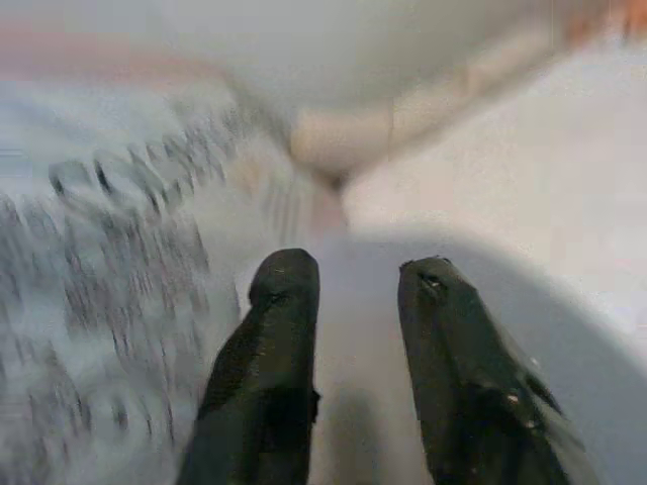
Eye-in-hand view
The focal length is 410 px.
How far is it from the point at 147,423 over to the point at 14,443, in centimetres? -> My estimate is 6.1 cm.
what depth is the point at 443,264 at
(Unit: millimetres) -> Its depth is about 91 mm.
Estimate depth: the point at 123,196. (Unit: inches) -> About 12.7 in from the camera.
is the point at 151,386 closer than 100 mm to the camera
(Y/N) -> N
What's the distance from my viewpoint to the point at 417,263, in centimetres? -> I'd say 9.8 cm.
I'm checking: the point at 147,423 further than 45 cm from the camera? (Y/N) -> N
